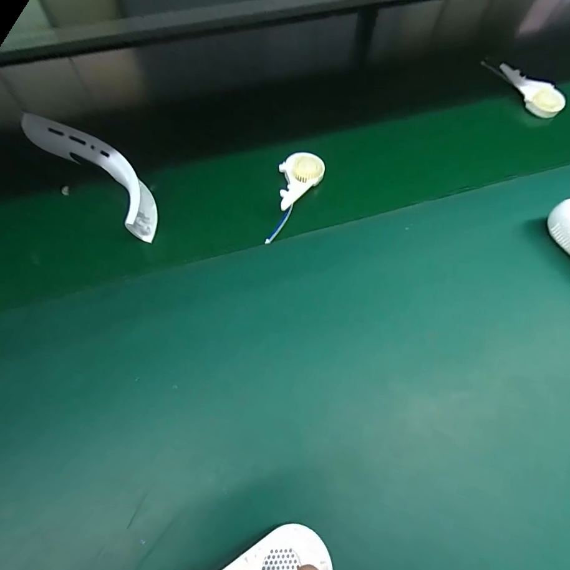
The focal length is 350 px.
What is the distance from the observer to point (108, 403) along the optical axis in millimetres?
411

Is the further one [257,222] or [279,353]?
[257,222]

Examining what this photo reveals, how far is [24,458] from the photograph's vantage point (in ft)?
1.293

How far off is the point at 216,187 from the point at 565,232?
42.2cm

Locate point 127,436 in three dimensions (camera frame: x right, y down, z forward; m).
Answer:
(-0.207, 0.200, 0.457)

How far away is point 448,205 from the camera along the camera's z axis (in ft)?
1.154

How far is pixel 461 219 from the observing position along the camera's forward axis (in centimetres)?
35.4

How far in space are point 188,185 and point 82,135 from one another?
0.443 feet

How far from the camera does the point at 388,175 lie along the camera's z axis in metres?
0.536

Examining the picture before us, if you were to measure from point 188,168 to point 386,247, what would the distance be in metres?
0.285

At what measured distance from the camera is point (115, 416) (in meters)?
0.432

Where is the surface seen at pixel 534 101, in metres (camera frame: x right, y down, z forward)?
(0.329, -0.242, 0.459)

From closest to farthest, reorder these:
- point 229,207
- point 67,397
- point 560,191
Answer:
point 560,191 < point 67,397 < point 229,207

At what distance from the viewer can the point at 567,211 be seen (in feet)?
1.097

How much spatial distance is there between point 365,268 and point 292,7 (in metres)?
0.475

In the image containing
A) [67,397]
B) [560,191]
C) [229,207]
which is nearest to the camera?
[560,191]

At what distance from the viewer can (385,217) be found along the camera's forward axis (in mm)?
360

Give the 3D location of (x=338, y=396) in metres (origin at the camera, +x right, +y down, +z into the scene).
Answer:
(0.065, 0.135, 0.418)

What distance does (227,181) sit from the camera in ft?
1.726

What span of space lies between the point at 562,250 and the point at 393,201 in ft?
0.760

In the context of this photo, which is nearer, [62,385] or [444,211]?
[444,211]

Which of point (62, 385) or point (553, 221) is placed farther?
point (62, 385)

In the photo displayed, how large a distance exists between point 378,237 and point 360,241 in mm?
19
